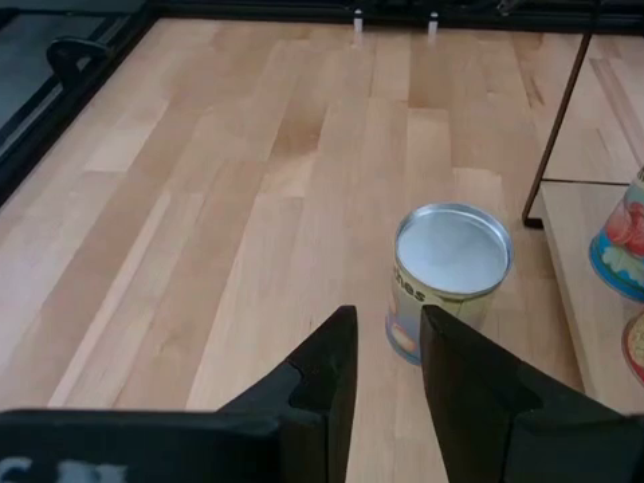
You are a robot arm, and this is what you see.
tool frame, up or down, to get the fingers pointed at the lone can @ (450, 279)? Down.
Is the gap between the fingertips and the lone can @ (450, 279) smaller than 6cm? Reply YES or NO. NO.
